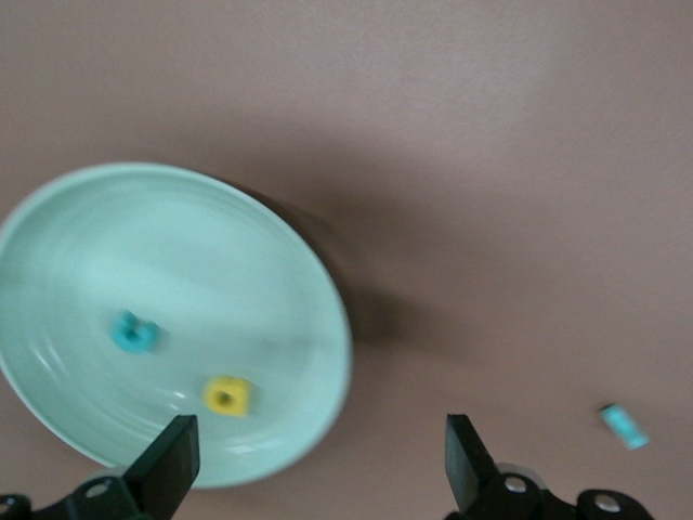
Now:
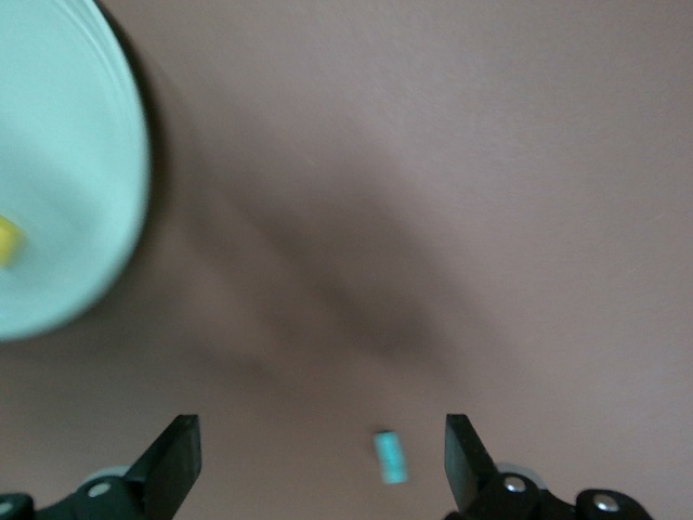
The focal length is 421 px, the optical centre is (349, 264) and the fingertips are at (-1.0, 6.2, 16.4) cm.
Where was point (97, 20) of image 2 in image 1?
[246, 200]
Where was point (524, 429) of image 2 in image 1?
out of view
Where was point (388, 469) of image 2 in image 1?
[626, 437]
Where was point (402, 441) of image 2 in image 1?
[628, 408]
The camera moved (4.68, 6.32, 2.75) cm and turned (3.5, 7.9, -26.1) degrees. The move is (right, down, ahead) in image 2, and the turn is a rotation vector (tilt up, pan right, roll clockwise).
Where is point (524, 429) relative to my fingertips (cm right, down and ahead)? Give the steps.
Same point in image 1: out of view, so can't triangulate
Depth by eye ≈ 23.8 cm
Right of the camera = (x − centre x) × depth / focal length = (524 − 349) × 23.8 / 421 = 9.9 cm
Down from the camera = (y − centre y) × depth / focal length = (429 − 264) × 23.8 / 421 = 9.3 cm
Offset = (right, down, depth) − fingertips = (9.9, 9.3, 23.8) − (-1.0, 6.2, 16.4) = (10.9, 3.1, 7.4) cm
Between the fingers? no
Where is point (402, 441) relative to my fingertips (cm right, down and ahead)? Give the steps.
Same point in image 1: (628, 408)
Lens distortion: small
Without the rotation = (628, 408) rotated by (-3.5, -7.9, 26.1) degrees = (468, 519)
Disparity in y = 519 − 441 = 78 px
Pixels from centre = 519 − 264 = 255 px
Depth = (focal length × move down − pixels from centre × move ahead) / disparity = (421 × 6.32 − 255 × 2.75) / 78 = (2660.72 − 701.25) / 78 = 1959.47 / 78 = 25.1 cm
Right of the camera = (x − centre x) × depth / focal length = (402 − 349) × 25.1 / 421 = 3.2 cm
Down from the camera = (y − centre y) × depth / focal length = (441 − 264) × 25.1 / 421 = 10.6 cm
Offset = (right, down, depth) − fingertips = (3.2, 10.6, 25.1) − (-1.0, 6.2, 16.4) = (4.2, 4.4, 8.7) cm
Between the fingers? no
